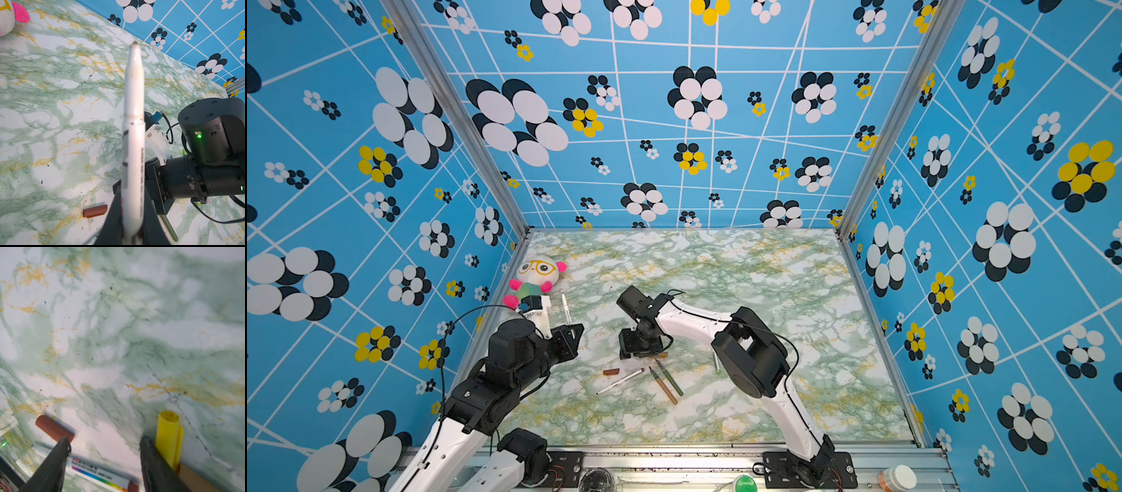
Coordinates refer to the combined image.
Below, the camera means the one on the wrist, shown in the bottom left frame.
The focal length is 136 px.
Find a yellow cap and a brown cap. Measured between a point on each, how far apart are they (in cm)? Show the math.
Yellow cap: at (169, 438), depth: about 7.8 cm
Brown cap: at (54, 429), depth: about 13.0 cm
Difference in the image plane: about 8.6 cm
Depth difference = 13.0 - 7.8 = 5.2 cm
Straight-line distance = sqrt(difference in the image plane^2 + depth difference^2) = sqrt(8.6^2 + 5.2^2) = 10.0 cm
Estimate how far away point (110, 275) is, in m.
0.07
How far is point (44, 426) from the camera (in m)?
0.13
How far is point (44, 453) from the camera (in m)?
0.15
